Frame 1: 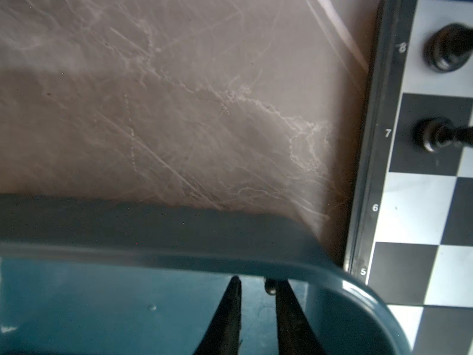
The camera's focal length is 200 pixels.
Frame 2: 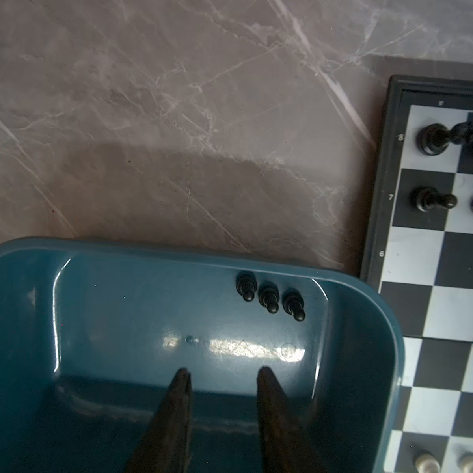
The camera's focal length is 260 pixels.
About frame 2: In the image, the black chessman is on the right.
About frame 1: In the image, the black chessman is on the right.
